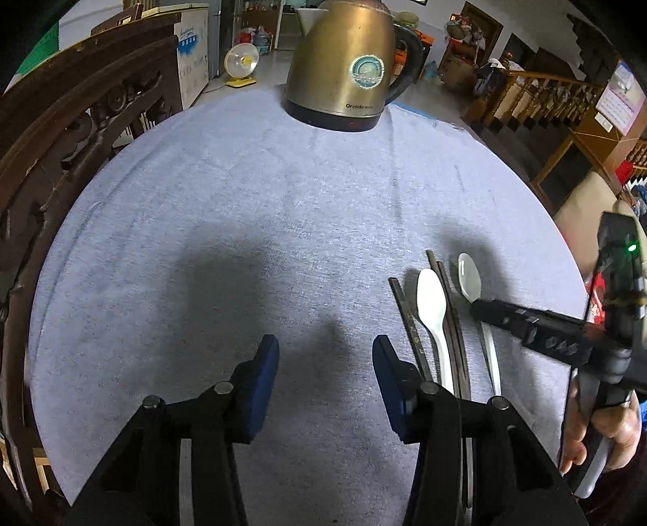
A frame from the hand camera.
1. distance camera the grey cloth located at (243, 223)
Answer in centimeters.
21.1 cm
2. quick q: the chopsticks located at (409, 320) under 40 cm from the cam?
yes
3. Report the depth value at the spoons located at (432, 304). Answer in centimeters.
19.8 cm
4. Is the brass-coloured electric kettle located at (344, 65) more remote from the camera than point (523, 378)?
yes
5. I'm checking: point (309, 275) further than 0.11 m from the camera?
yes
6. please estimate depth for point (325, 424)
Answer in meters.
0.148 m
